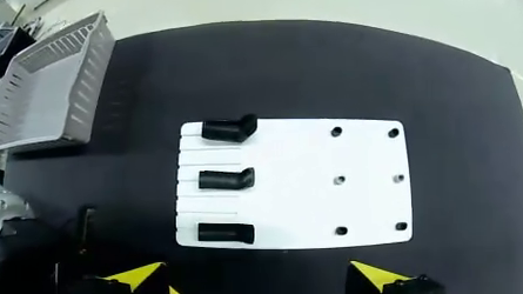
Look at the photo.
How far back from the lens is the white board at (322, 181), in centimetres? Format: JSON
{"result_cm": 29.2}

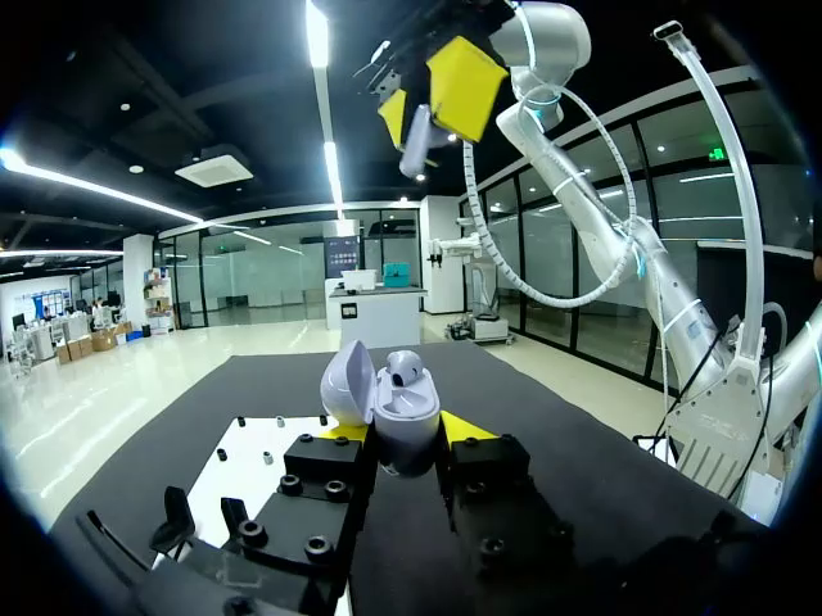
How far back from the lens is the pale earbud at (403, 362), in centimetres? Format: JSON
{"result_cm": 11.7}

